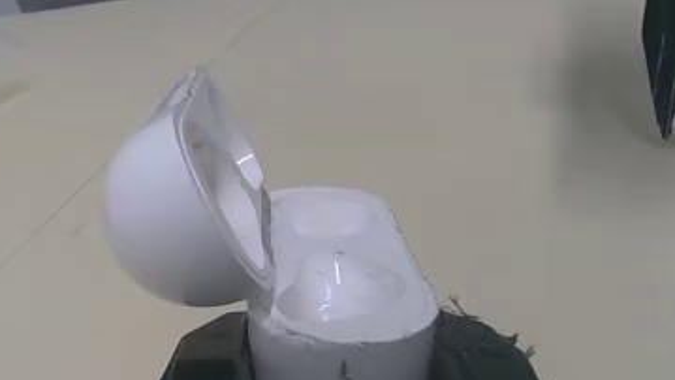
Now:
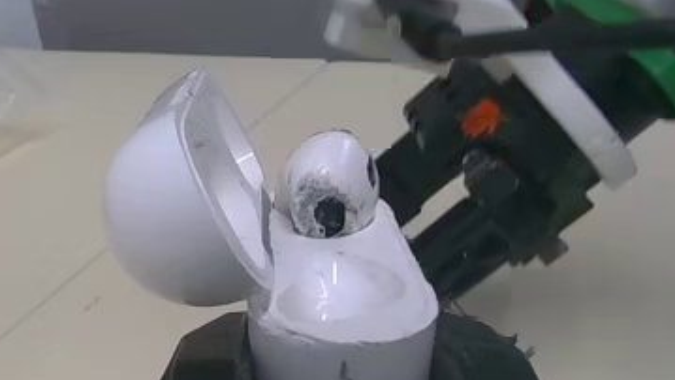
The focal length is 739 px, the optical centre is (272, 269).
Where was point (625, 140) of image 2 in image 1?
moved
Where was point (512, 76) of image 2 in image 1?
moved
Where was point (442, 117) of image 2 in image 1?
moved
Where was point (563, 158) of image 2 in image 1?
moved
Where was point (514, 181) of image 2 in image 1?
moved
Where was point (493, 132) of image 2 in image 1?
moved
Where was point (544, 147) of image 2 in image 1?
moved
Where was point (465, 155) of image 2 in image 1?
moved
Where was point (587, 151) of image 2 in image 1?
moved
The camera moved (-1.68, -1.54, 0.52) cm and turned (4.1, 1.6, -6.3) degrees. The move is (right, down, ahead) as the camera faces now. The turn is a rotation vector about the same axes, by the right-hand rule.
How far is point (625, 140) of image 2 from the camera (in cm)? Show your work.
In image 1: it moved, so can't triangulate
Estimated depth ≈ 20.7 cm
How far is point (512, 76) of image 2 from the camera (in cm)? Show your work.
In image 1: it moved, so can't triangulate
Estimated depth ≈ 20.1 cm
